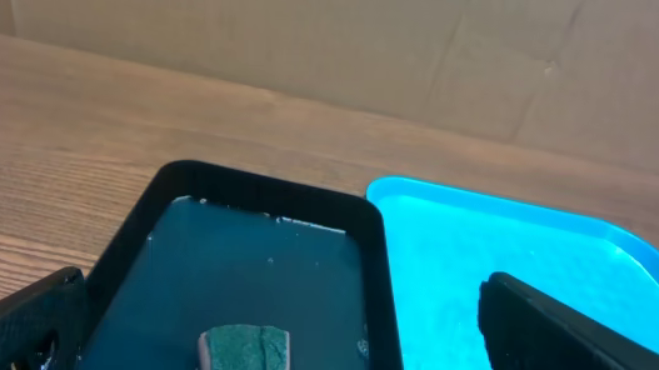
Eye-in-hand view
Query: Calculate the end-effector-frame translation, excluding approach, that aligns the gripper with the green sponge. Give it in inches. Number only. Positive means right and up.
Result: [-0.9, -5.0]
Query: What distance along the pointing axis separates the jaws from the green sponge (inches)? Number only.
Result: 3.2
